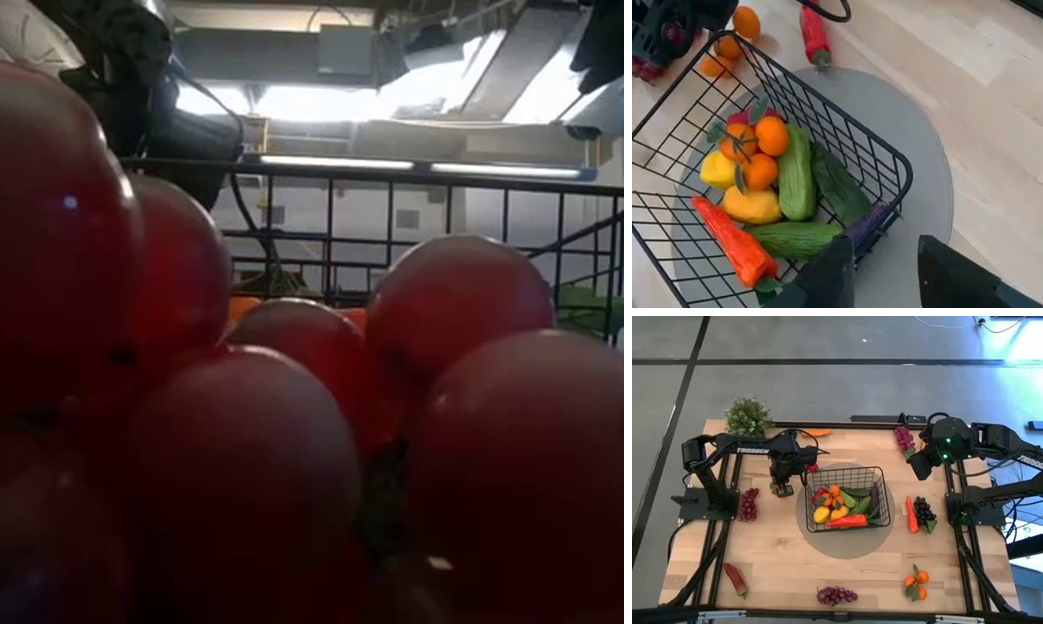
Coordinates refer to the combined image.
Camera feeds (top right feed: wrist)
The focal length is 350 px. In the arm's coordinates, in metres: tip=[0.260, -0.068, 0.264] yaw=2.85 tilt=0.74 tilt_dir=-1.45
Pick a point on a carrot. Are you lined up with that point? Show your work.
Carrot: pixel (735, 241)
Spot straight below the gripper: (952, 285)
Gap right in the image ≈ -0.214 m
Gap up in the image ≈ 0.045 m
Image right, in the arm's axes = (cos(yaw), sin(yaw)) = (cos(2.85), sin(2.85)) = (-0.958, 0.287)
Image up, in the arm's axes = (-sin(yaw), cos(yaw)) = (-0.287, -0.958)
Move = gap right × image right + gap up × image up = -0.214 × (-0.958, 0.287) + 0.045 × (-0.287, -0.958) = (0.192, -0.105) m
New position = tip + move = (0.260, -0.068) + (0.192, -0.105) = (0.452, -0.173) m
Length of the move = √(0.192² + (-0.105)²) = 0.219 m
Lined up (within 0.02 m)? 0.219 ≥ 0.02, so no
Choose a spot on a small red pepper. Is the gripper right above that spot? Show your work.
Small red pepper: pixel (814, 36)
Spot straight below the gripper: (952, 285)
Gap right in the image ≈ -0.144 m
Gap up in the image ≈ 0.316 m
Image right, in the arm's axes = (cos(yaw), sin(yaw)) = (cos(2.85), sin(2.85)) = (-0.958, 0.287)
Image up, in the arm's axes = (-sin(yaw), cos(yaw)) = (-0.287, -0.958)
Move = gap right × image right + gap up × image up = -0.144 × (-0.958, 0.287) + 0.316 × (-0.287, -0.958) = (0.047, -0.344) m
New position = tip + move = (0.260, -0.068) + (0.047, -0.344) = (0.307, -0.412) m
Length of the move = √(0.047² + (-0.344)²) = 0.347 m
Lined up (within 0.02 m)? 0.347 ≥ 0.02, so no
